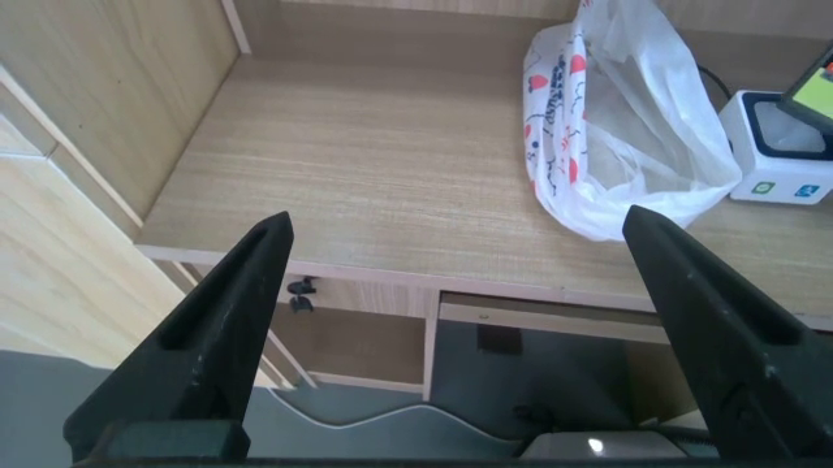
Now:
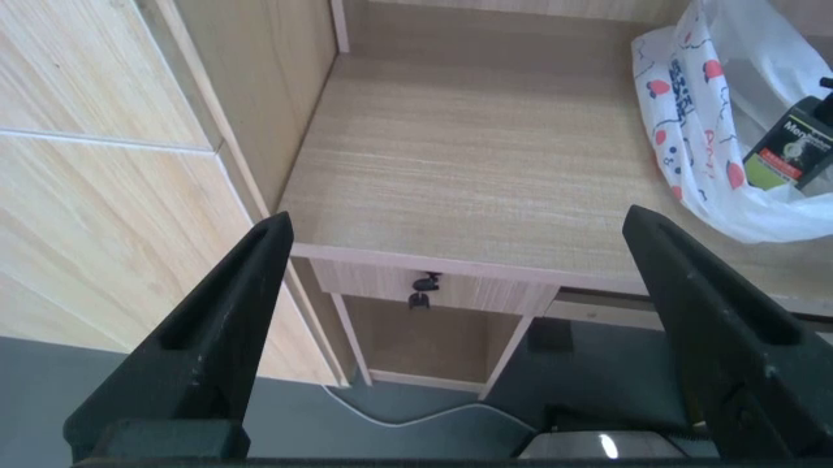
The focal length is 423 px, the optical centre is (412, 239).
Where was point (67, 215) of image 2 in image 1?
out of view
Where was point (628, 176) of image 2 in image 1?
[510, 175]
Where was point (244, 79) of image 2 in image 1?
[80, 84]
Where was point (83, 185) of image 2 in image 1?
out of view
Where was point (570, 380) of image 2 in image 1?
[517, 380]
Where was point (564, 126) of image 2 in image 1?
[454, 126]
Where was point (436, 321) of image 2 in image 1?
[378, 322]
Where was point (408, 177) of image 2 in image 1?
[285, 179]
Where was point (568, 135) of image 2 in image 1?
[456, 135]
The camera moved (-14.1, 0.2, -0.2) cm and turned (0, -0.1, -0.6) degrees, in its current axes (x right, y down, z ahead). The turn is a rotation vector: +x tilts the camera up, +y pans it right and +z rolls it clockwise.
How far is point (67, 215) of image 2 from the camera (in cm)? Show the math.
In image 1: out of view, so can't triangulate
Depth by eye: about 47.7 cm
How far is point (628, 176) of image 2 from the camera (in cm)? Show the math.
In image 1: (510, 175)
Lens distortion: small
Corrected for the turn = (510, 175) rotated by (0, 0.1, 0.6) degrees = (511, 176)
Shift in x = 511 - 628 = -117 px
Pixels from centre = 511 - 412 = 99 px
Depth = (focal length * move right - pixels from centre * move ahead) / shift = (423 * (-14.1) - 99 * (-0.2)) / (-117) = (-5964.3 - (-19.8)) / (-117) = -5944.5 / (-117) = 50.8 cm
